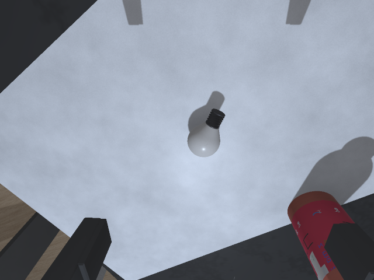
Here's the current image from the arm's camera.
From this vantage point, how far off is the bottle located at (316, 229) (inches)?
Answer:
The bottle located at (316, 229) sits about 8.3 in away.
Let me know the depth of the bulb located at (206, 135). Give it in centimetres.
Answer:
19.0 cm, roughly.
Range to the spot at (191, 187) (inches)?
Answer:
Roughly 10.0 in.
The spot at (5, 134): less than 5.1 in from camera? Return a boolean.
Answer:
false
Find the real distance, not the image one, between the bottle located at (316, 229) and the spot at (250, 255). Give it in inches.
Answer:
It's about 5.1 in.
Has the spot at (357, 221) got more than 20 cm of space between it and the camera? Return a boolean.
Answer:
true
